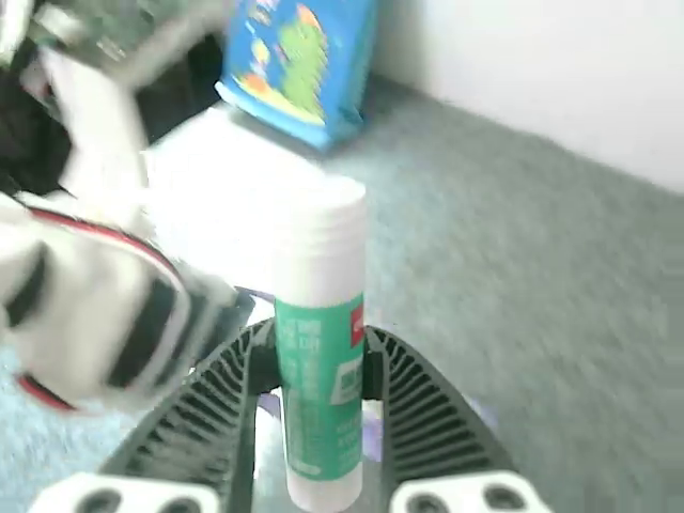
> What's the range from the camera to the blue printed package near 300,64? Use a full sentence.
Relative to the camera, the blue printed package near 300,64 sits at a depth of 0.522 metres.
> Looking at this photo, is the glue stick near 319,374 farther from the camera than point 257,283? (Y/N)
N
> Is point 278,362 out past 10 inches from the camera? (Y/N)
N
